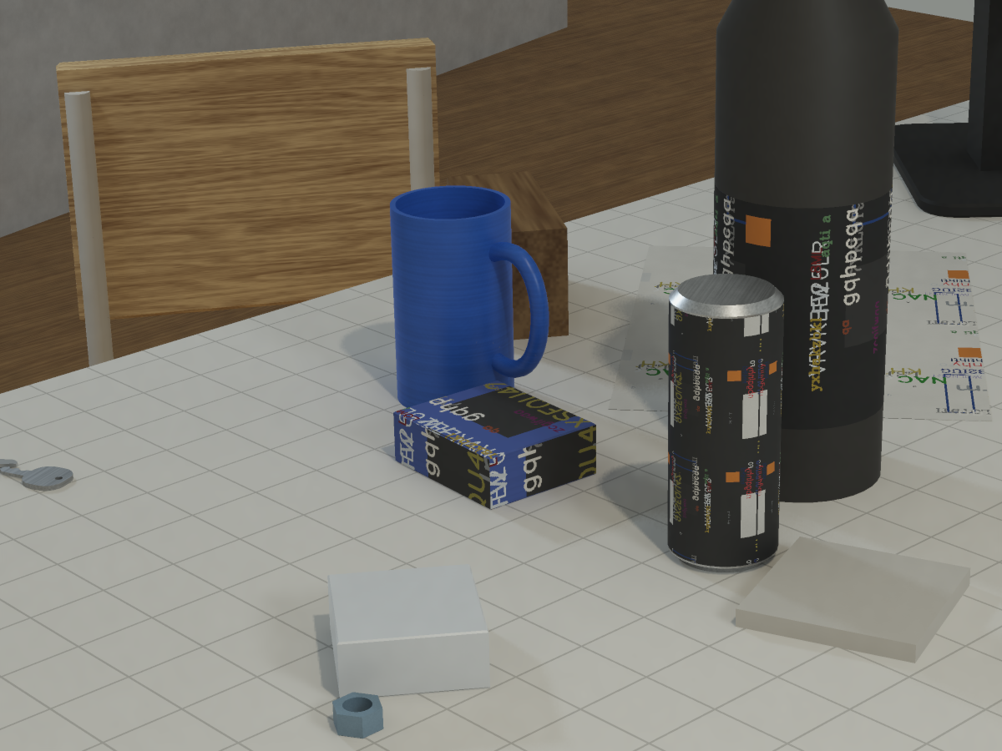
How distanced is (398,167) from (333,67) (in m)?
0.140

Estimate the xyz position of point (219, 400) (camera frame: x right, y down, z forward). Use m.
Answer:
(-0.160, 0.014, 1.309)

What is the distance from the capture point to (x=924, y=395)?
129.2 centimetres

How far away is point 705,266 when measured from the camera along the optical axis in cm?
151.4

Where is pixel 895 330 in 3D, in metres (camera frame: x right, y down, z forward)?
(0.239, -0.028, 1.393)

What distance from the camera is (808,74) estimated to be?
3.550 feet

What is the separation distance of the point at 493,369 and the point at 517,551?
0.604 ft

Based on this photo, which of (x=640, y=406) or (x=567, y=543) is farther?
(x=640, y=406)

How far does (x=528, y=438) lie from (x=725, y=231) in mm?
146

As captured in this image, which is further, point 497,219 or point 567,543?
point 497,219

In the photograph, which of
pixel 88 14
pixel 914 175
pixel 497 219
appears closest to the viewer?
pixel 497 219

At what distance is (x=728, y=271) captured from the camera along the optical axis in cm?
114.1

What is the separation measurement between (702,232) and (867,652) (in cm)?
61.4

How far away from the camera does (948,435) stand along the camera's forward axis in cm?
123.8

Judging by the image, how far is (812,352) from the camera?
3.714ft

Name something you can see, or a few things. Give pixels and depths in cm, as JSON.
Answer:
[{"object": "mug", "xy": [459, 293], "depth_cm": 125.3}, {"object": "can", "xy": [725, 421], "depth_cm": 105.7}]

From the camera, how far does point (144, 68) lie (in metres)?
2.530

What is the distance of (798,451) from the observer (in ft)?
3.777
